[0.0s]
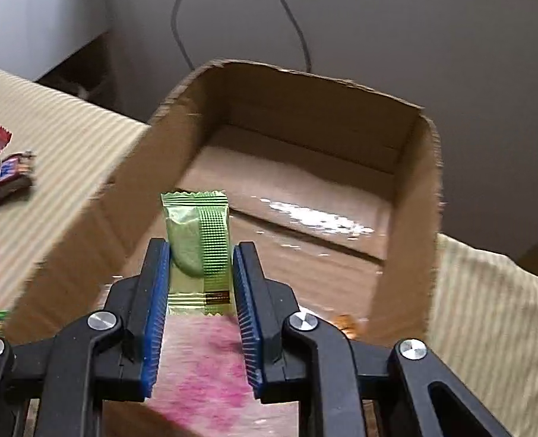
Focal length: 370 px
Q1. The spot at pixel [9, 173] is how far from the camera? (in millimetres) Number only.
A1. 226

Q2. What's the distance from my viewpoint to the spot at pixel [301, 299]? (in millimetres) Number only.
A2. 218

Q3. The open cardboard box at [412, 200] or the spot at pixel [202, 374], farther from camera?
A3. open cardboard box at [412, 200]

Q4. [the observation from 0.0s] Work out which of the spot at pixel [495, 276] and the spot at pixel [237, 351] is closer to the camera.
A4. spot at pixel [237, 351]

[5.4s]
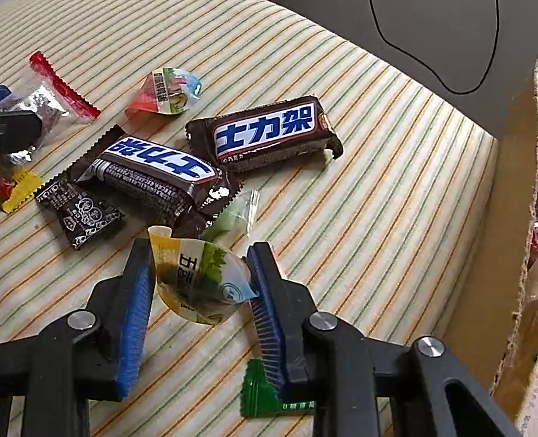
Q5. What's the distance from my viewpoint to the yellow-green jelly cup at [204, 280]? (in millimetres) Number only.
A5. 101

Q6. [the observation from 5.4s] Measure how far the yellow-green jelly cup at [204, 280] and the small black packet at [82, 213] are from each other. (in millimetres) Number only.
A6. 90

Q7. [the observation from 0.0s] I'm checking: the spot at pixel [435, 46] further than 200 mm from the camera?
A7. Yes.

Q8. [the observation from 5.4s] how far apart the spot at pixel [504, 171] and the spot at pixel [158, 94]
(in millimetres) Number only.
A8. 205

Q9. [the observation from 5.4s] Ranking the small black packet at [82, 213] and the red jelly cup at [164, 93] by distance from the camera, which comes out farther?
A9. red jelly cup

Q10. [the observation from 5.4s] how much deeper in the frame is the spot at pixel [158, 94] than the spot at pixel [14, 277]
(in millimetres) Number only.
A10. 38

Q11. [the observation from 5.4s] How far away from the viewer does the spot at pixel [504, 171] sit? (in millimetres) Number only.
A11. 184

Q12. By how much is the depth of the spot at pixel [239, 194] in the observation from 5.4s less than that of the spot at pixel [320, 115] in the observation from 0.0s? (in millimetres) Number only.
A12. 90

